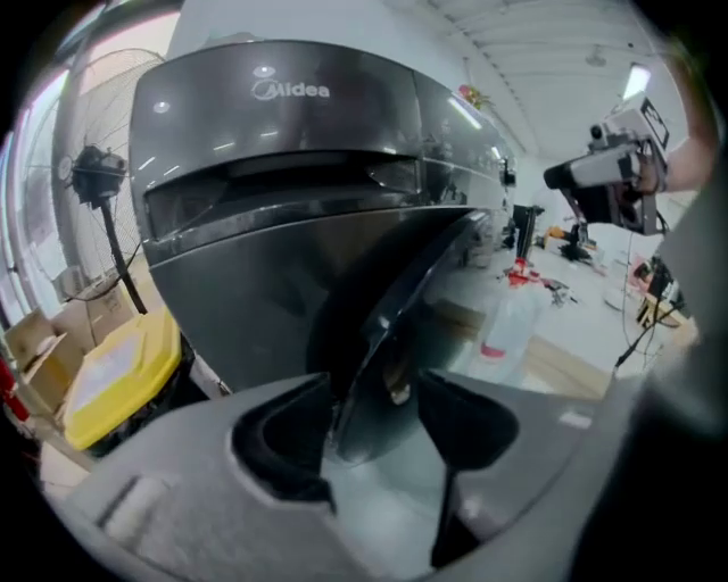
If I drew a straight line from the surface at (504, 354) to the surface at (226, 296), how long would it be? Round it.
29 in

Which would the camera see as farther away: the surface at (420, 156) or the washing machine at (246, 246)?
the surface at (420, 156)

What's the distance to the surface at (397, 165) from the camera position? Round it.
5 in

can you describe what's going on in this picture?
a gripper is right up close to a big dark grey appliance in a bright, white-walled room. there's a fan and a yellow-lidded bin on the left, and a clear plastic bottle and some scattered equipment on the right. someone's arm is also visible at the right, next to another black and grey device.

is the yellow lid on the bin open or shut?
it looks shut

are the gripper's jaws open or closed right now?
the gripper is open, with a clear gap between its jaws.

